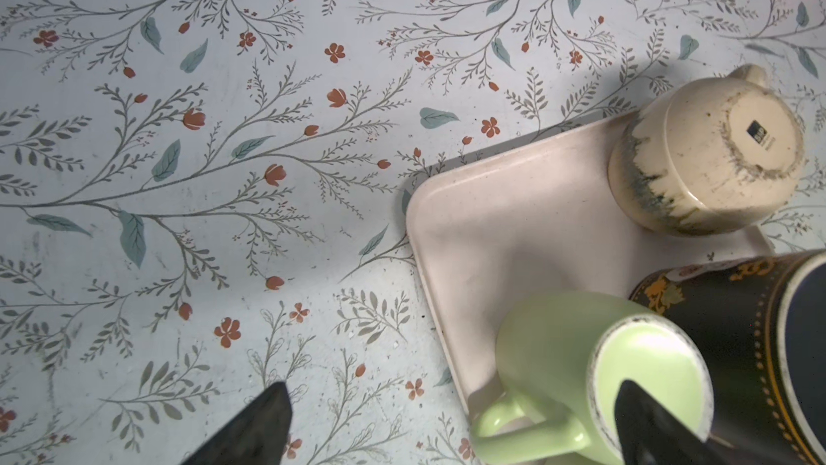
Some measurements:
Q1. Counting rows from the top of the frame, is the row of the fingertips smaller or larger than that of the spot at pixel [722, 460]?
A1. smaller

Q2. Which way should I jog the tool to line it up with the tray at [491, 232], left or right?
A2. right

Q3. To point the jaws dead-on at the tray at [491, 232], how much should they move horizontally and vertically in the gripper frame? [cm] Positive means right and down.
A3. [3.1, 4.3]

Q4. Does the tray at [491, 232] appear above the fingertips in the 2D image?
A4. yes

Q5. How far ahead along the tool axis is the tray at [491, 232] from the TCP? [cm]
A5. 15.9

